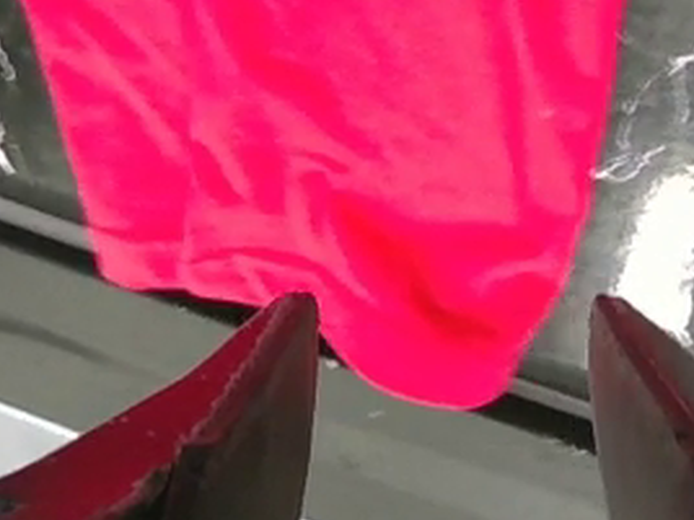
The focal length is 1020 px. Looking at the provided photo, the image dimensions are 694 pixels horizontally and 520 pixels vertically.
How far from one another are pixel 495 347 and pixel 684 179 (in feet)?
0.259

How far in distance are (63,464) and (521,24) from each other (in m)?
0.172

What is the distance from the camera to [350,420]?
0.401 metres

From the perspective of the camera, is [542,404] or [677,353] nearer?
[677,353]

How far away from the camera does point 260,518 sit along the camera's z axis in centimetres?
11.2

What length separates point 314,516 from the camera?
0.464 m

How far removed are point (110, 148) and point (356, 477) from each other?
0.176 m

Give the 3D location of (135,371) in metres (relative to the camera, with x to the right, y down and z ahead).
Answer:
(-0.086, 0.046, 0.438)

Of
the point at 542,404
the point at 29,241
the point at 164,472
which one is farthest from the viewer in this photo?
the point at 29,241

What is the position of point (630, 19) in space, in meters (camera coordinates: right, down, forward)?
(0.068, -0.058, 0.234)

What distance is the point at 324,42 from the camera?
26.5 cm

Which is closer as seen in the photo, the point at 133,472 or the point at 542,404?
the point at 133,472

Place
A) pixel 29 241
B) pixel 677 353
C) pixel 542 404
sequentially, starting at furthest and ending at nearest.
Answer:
pixel 29 241
pixel 542 404
pixel 677 353

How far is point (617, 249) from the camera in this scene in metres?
0.287

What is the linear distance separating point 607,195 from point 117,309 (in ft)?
0.708

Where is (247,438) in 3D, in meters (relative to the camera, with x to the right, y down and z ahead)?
(-0.010, 0.018, 0.104)

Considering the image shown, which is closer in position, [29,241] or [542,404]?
[542,404]

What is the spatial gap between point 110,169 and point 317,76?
9.6cm

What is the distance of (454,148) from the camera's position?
0.275 metres

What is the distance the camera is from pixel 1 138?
36.9 centimetres

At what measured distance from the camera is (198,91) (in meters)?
0.292

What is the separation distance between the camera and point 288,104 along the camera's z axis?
0.282 meters

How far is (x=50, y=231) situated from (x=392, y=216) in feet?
0.531
